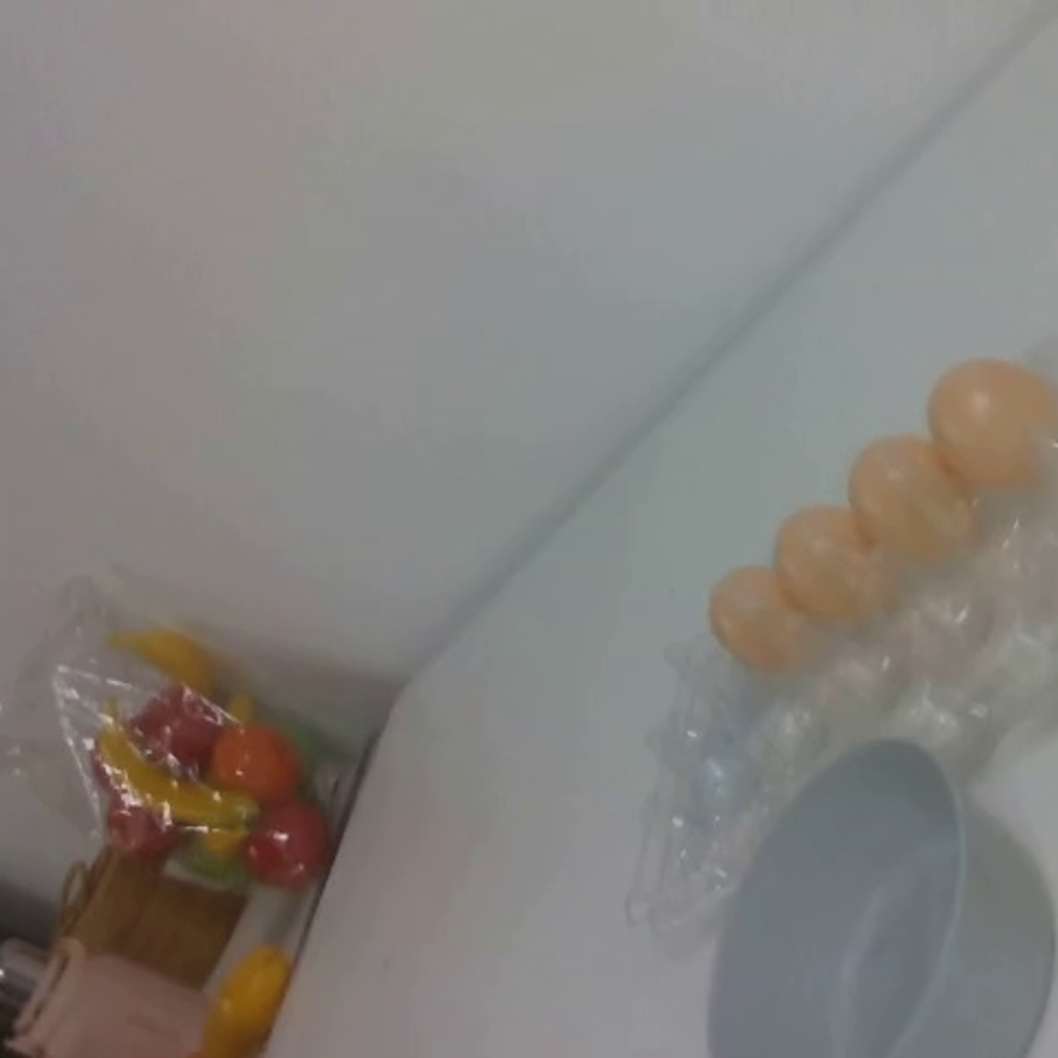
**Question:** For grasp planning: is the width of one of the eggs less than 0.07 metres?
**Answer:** yes

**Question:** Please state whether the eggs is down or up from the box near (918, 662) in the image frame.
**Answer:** up

